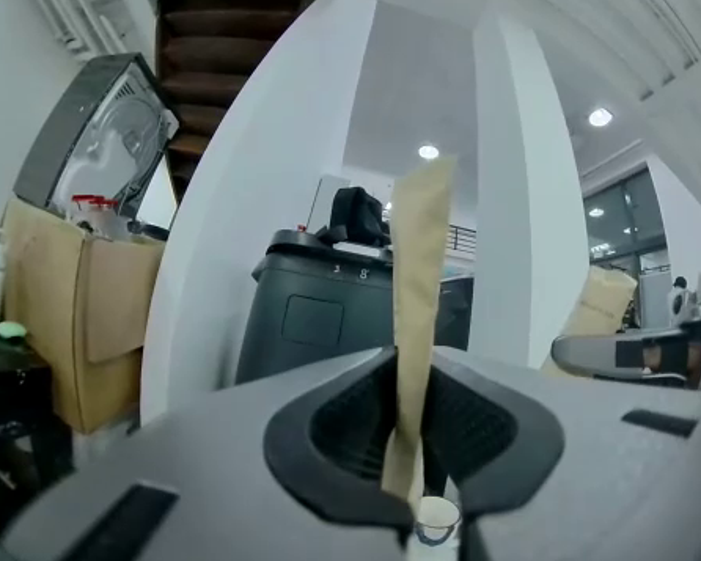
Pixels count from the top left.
Of the spot at (212, 338) and the spot at (379, 123), the one farther from the camera is the spot at (379, 123).
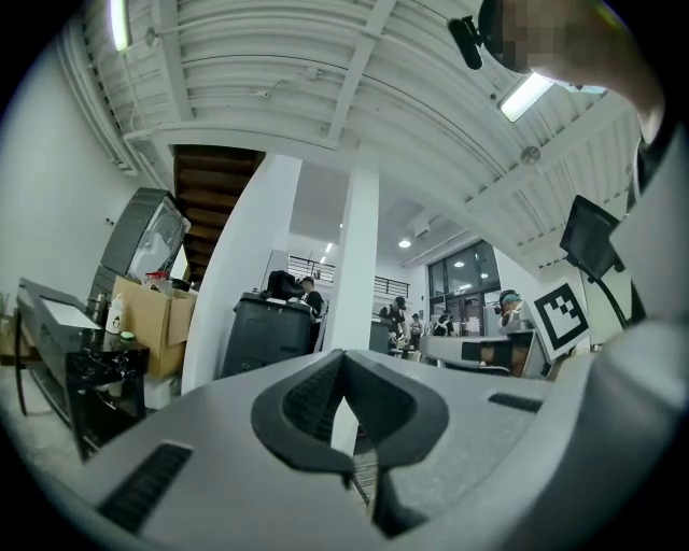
Of the spot at (338, 282) and the spot at (458, 172), the one farther from the camera is the spot at (458, 172).
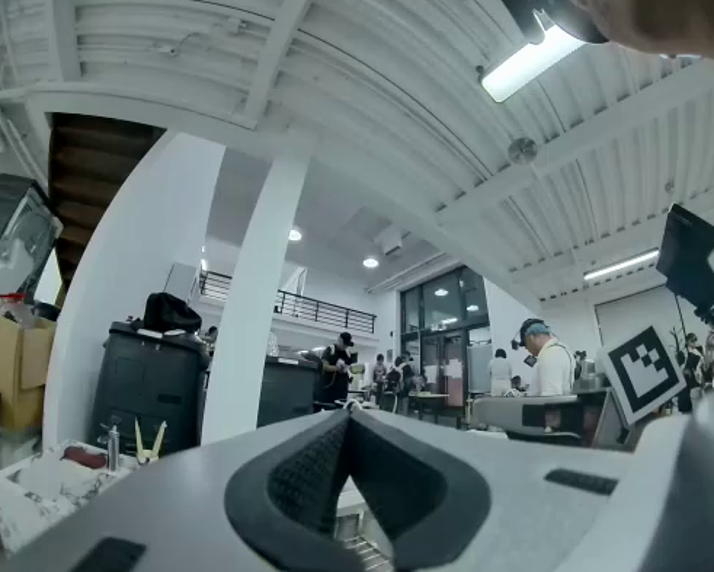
Of the spot at (218, 386) and the spot at (386, 175), the one farther from the camera is the spot at (386, 175).
